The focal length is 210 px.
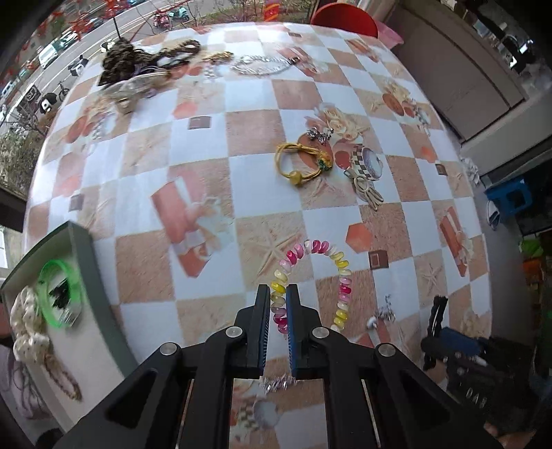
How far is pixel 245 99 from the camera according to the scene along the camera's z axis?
22.1 cm

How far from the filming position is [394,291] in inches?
7.89

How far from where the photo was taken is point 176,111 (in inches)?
8.05

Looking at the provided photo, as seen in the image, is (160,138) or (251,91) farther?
(251,91)

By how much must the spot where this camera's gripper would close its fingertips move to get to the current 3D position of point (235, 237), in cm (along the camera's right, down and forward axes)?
(-3.7, -3.4, 5.7)

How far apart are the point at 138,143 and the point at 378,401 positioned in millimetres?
286

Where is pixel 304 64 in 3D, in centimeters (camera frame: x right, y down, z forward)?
(4.1, -27.1, 25.5)

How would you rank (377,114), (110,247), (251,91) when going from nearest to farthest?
1. (110,247)
2. (251,91)
3. (377,114)

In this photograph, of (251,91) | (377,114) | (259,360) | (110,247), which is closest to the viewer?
(259,360)

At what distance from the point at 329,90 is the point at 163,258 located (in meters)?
0.299

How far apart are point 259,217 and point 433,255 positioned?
0.722 feet

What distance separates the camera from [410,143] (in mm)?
250

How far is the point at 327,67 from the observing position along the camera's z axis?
262mm

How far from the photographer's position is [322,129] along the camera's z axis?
22.7cm

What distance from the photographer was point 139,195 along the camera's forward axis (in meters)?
0.179

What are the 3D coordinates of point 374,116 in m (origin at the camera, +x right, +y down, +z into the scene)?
(0.139, -0.172, 0.249)

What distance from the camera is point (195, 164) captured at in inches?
7.66

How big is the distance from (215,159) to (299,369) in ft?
0.647

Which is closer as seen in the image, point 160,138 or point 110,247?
point 110,247

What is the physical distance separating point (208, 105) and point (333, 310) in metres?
0.266

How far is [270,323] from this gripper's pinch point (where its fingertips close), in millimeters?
63

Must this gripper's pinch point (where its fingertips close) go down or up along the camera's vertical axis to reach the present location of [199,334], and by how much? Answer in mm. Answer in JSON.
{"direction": "down", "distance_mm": 52}

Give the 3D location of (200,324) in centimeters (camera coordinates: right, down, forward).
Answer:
(-6.8, 7.7, 16.6)

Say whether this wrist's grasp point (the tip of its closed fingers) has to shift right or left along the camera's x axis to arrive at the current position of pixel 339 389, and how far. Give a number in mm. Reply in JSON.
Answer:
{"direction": "right", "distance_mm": 17}

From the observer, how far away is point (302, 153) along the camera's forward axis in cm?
21.5

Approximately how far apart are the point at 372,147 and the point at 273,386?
28.9cm

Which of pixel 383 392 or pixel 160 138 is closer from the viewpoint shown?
pixel 383 392
